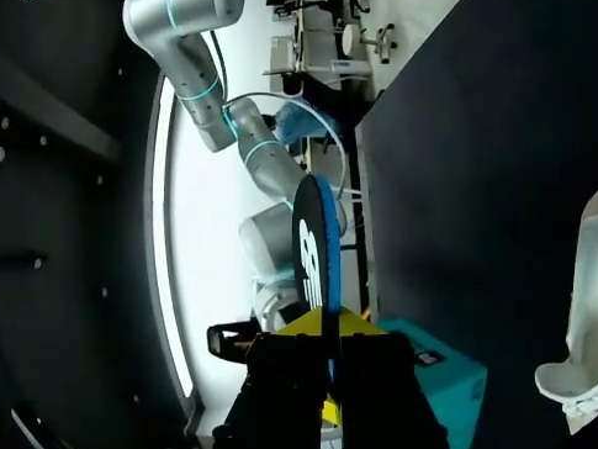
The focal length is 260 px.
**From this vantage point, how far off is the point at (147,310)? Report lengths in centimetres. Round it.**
Approx. 266 centimetres

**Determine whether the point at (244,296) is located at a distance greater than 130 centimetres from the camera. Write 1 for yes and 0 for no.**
1

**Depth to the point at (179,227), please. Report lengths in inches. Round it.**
Approx. 122 inches

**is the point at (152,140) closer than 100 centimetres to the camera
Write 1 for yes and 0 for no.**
0

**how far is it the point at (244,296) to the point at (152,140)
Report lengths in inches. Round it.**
Approx. 88 inches

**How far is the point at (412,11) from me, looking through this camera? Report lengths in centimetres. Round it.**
Approx. 143 centimetres

